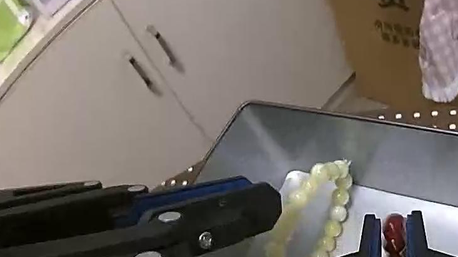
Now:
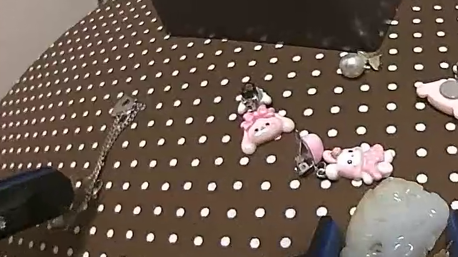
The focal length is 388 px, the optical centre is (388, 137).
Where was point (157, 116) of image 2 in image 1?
out of view
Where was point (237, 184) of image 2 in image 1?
out of view
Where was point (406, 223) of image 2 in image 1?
out of view
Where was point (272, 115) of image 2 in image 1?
out of view
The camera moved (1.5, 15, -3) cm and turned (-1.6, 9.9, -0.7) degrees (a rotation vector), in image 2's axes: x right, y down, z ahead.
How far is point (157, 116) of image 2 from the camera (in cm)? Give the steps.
Same point in image 1: out of view, so can't triangulate
Depth by eye ≈ 16.8 cm
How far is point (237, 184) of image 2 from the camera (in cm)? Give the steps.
Same point in image 1: out of view, so can't triangulate
Depth by eye ≈ 14.4 cm
